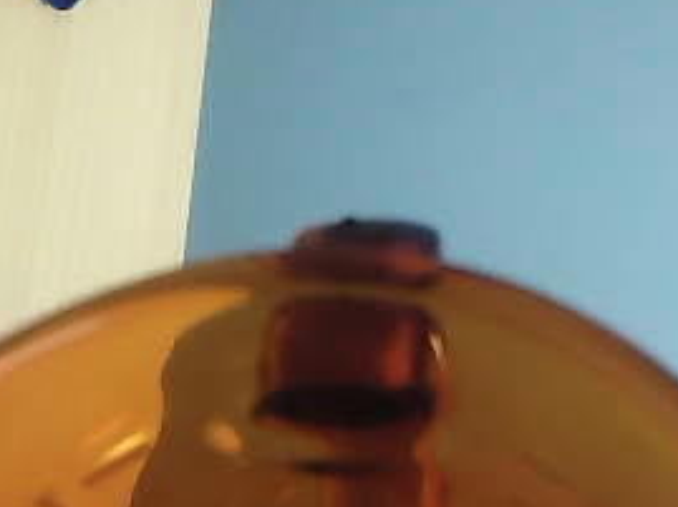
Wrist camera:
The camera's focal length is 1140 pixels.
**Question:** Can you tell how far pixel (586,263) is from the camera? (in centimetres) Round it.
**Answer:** 186

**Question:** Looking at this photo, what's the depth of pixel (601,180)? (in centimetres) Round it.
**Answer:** 190

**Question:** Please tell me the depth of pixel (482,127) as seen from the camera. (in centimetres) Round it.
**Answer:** 201

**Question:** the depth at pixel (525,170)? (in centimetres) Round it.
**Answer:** 195

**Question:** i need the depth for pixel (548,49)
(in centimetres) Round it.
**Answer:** 203

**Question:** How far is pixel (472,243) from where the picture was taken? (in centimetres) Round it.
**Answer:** 193

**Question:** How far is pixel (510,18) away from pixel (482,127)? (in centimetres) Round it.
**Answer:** 23

